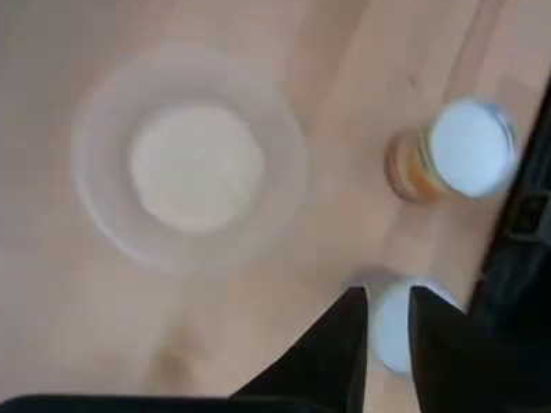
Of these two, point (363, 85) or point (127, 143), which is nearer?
point (127, 143)

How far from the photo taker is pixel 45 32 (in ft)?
1.229

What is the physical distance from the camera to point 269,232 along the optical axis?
0.382 m

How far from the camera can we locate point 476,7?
41.0 centimetres

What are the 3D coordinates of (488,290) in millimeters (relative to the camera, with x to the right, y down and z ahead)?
(198, 78, 393)

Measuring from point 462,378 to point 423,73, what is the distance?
384 millimetres

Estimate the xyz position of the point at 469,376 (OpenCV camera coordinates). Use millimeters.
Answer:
(28, 25, 61)

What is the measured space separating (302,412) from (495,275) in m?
0.413

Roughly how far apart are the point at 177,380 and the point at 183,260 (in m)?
0.096

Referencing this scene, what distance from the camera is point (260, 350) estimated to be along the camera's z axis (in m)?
0.377

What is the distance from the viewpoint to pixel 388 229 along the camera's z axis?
1.290 feet

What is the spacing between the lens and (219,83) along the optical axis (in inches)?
14.24

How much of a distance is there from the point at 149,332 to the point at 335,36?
291mm

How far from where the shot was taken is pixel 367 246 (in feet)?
1.282

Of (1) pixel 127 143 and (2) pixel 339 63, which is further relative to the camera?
(2) pixel 339 63

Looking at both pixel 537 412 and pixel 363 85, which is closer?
pixel 537 412

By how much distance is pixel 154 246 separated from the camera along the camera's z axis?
36.9cm

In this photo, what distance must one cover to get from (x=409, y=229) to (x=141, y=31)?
27.6 cm

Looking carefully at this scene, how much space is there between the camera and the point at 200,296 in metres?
0.375

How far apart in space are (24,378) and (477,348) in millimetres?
380

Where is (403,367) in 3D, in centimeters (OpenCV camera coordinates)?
(8.4, 10.5, 28.1)
